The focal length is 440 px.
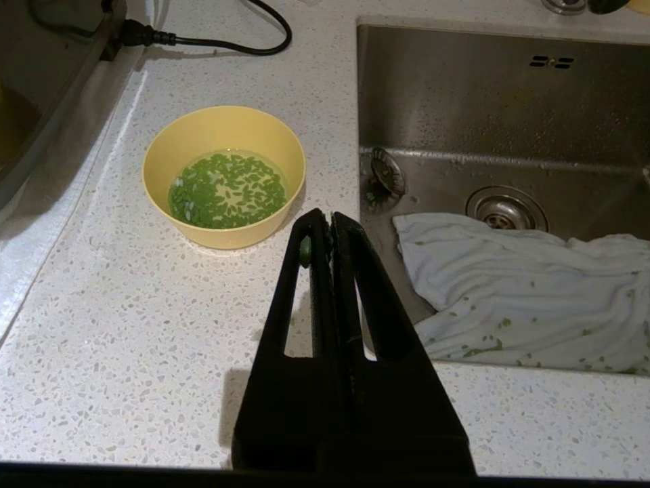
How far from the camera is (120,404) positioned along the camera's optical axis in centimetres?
24.8

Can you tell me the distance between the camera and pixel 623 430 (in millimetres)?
276

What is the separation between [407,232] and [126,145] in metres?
0.303

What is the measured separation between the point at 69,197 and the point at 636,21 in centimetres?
56.9

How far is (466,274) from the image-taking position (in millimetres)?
465

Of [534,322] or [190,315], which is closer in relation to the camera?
[190,315]

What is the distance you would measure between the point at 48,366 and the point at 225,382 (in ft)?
0.366

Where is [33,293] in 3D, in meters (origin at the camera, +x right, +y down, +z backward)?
(-0.199, 0.034, -0.278)

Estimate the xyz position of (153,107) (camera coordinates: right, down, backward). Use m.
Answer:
(-0.151, -0.120, -0.370)

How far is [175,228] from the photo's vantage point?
12.31 inches

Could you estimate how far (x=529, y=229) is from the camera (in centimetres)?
53.3

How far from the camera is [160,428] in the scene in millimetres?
244

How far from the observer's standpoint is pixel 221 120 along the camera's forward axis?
0.314 m

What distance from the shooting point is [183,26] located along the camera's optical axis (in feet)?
1.387

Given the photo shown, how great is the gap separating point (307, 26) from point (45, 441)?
16.50 inches

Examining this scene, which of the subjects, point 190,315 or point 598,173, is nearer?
point 190,315

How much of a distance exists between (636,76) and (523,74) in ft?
0.375

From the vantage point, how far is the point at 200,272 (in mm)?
297

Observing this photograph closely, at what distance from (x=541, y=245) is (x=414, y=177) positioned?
164 millimetres

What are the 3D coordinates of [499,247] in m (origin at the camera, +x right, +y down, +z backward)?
(0.180, 0.004, -0.472)

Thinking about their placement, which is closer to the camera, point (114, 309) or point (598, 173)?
point (114, 309)
